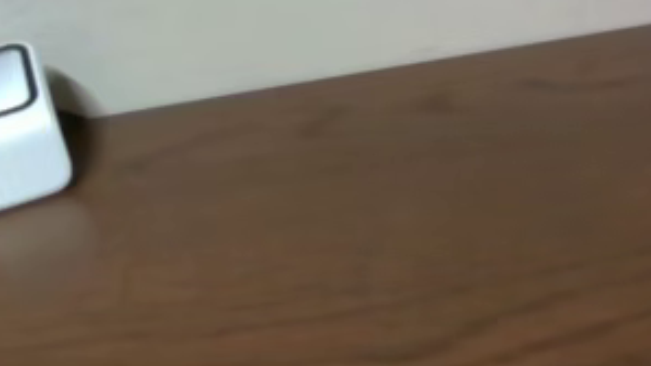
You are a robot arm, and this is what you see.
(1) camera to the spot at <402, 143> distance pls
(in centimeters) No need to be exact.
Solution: 49
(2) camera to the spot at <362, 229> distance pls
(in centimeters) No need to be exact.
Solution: 42
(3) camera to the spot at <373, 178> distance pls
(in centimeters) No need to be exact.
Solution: 46
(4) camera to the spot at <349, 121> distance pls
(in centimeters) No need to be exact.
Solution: 53
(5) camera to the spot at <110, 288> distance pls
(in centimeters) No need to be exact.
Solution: 40
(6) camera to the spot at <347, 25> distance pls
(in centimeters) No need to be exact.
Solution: 57
